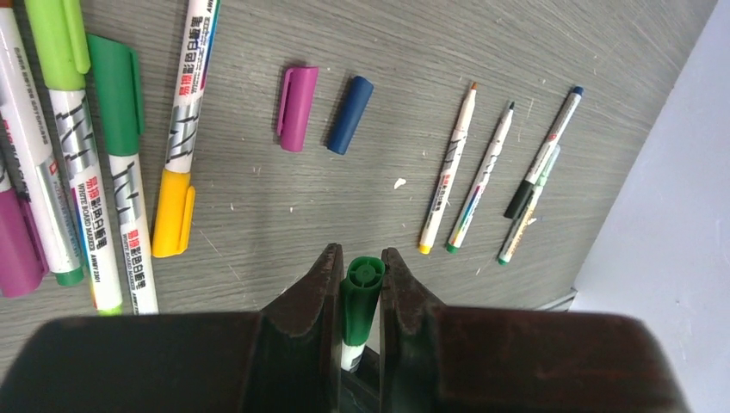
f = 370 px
(1) In terms of distance from the camera, does point (84, 79) exceed point (101, 237)? Answer yes or no.
Solution: No.
(2) What's the distance from my viewpoint to point (541, 173)?
Solution: 14.7 inches.
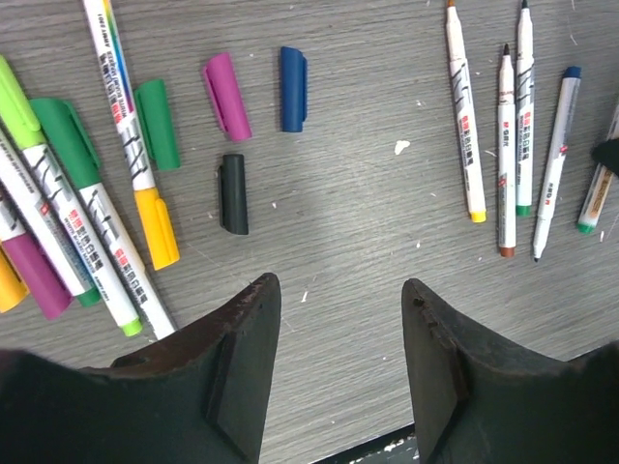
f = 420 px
(3) In terms of distance from the camera, does point (587, 169) exceed point (89, 145)? Answer yes or no.
Solution: Yes.
(4) What's the distance from my viewpoint to point (139, 175)?
Solution: 8.1 inches.
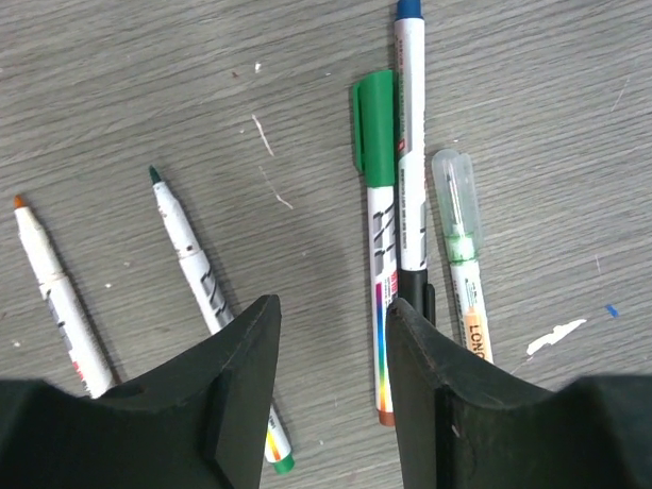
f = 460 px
(5) What's the distance from my viewpoint to point (13, 155)?
Solution: 6.8 inches.
